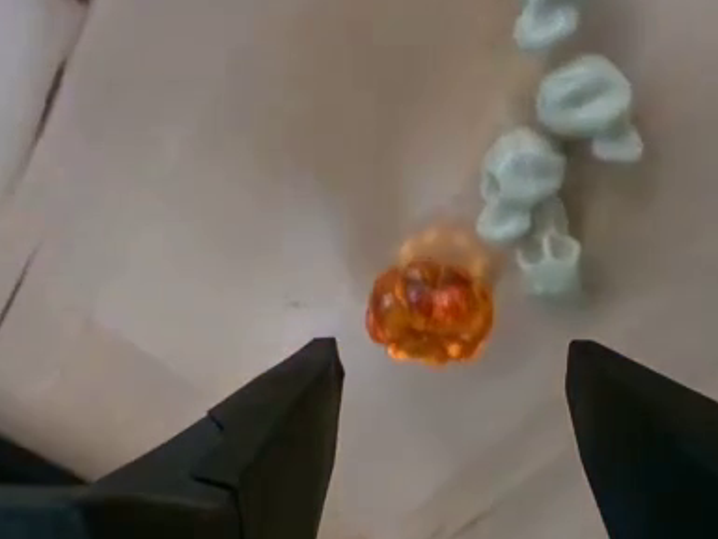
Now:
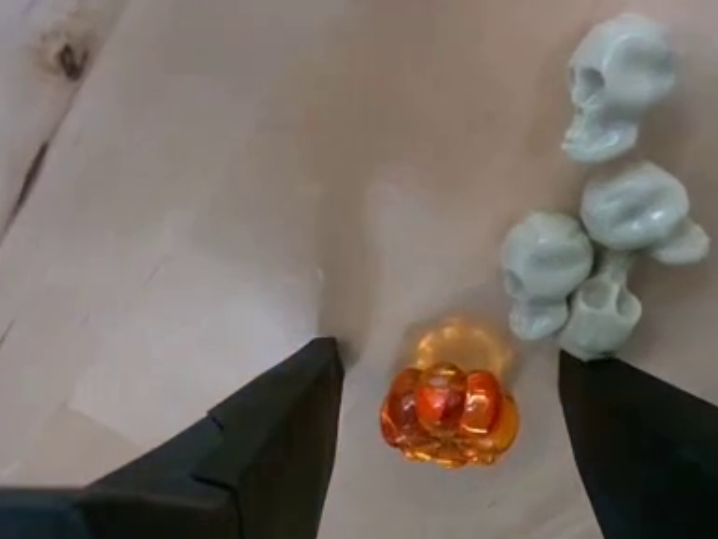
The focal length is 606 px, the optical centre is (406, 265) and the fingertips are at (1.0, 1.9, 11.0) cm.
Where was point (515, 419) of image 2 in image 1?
[489, 313]
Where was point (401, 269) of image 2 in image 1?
[389, 174]
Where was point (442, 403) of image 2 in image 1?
[423, 301]
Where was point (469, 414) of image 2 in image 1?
[447, 312]
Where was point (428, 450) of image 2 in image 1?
[411, 347]
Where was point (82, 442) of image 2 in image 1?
[107, 357]
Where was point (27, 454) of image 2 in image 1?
[58, 370]
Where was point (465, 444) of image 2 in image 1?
[445, 341]
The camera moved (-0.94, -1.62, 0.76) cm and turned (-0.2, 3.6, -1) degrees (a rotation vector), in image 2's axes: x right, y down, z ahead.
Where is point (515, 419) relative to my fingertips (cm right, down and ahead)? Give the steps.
Match in image 1: (489, 313)
Lens distortion: small
Without the rotation = (489, 313) rotated by (0.2, -3.6, 1) degrees = (450, 312)
Disparity in y = 312 − 419 = -107 px
Pixels from centre = 312 − 265 = 47 px
Depth = (focal length × move down − pixels from centre × move ahead) ÷ disparity = (606 × (-1.62) − 47 × 0.76) ÷ (-107) = (-981.72 − 35.72) ÷ (-107) = -1017.44 ÷ (-107) = 9.5 cm
Right of the camera = (x − centre x) × depth ÷ focal length = (515 − 406) × 9.5 ÷ 606 = 1.7 cm
Down from the camera = (y − centre y) × depth ÷ focal length = (419 − 265) × 9.5 ÷ 606 = 2.4 cm
Offset = (right, down, depth) − fingertips = (1.7, 2.4, 9.5) − (1.0, 1.9, 11.0) = (0.7, 0.5, -1.5) cm
If I closed now, would that point be between the fingertips? yes
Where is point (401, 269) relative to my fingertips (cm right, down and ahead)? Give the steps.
Match in image 1: (389, 174)
Lens distortion: small
Without the rotation = (389, 174) rotated by (0.2, -3.6, 1) degrees = (352, 171)
Disparity in y = 171 − 269 = -98 px
Pixels from centre = 171 − 265 = -94 px
Depth = (focal length × move down − pixels from centre × move ahead) ÷ disparity = (606 × (-1.62) − (-94) × 0.76) ÷ (-98) = (-981.72 − (-71.44)) ÷ (-98) = -910.28 ÷ (-98) = 9.3 cm
Right of the camera = (x − centre x) × depth ÷ focal length = (401 − 406) × 9.3 ÷ 606 = -0.1 cm
Down from the camera = (y − centre y) × depth ÷ focal length = (269 − 265) × 9.3 ÷ 606 = 0.1 cm
Offset = (right, down, depth) − fingertips = (-0.1, 0.1, 9.3) − (1.0, 1.9, 11.0) = (-1.1, -1.8, -1.7) cm
If I closed now, would that point be between the fingertips? no
